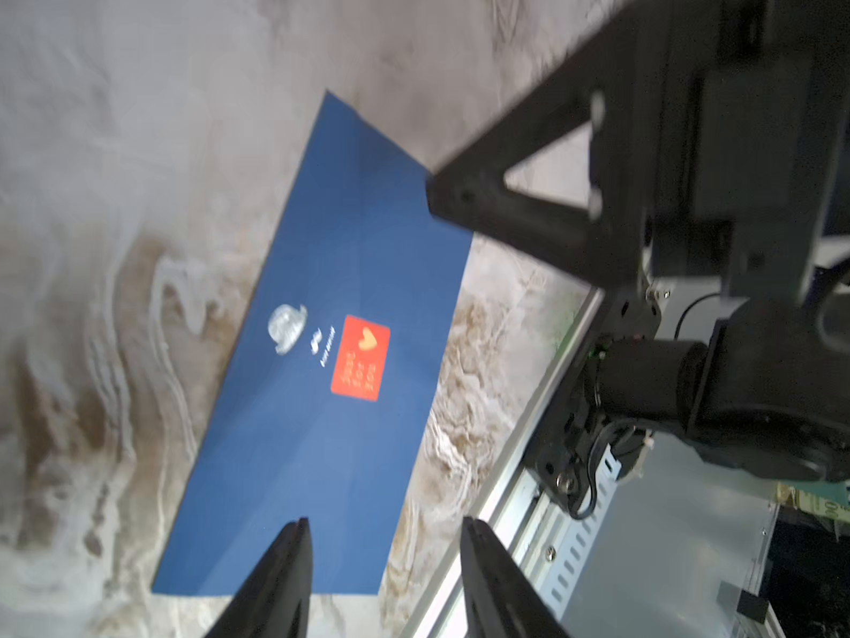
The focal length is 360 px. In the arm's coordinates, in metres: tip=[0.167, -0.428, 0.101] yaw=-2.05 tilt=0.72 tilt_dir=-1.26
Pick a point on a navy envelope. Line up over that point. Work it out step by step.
Navy envelope: pixel (310, 452)
Spot straight below the gripper: (290, 453)
Gap right in the picture ≈ 0.009 m
Gap up in the picture ≈ -0.001 m
Picture right, in the arm's axes = (cos(yaw), sin(yaw)) = (cos(-2.05), sin(-2.05)) = (-0.461, -0.887)
Picture up, in the arm's axes = (-sin(yaw), cos(yaw)) = (0.887, -0.461)
Move = gap right × picture right + gap up × picture up = 0.009 × (-0.461, -0.887) + (-0.001) × (0.887, -0.461) = (-0.005, -0.008) m
New position = tip + move = (0.167, -0.428) + (-0.005, -0.008) = (0.162, -0.436) m
Length of the move = √((-0.005)² + (-0.008)²) = 0.009 m
Lined up before the move (within 0.02 m)? 0.009 < 0.02, so yes
